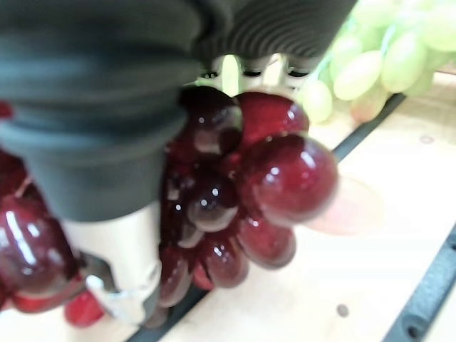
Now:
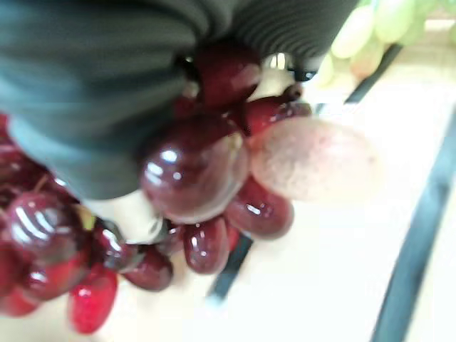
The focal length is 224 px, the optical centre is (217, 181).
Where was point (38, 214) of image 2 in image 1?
moved
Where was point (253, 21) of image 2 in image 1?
on the gripper
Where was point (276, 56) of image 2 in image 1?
[271, 61]
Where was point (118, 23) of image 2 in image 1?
on the gripper
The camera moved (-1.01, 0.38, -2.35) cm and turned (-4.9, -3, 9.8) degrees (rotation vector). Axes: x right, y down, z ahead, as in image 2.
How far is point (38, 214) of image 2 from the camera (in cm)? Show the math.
In image 1: it moved, so can't triangulate
Estimated depth ≈ 8.1 cm
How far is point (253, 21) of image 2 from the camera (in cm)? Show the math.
In image 1: it moves with the camera, so can't triangulate
Estimated depth ≈ 6.1 cm
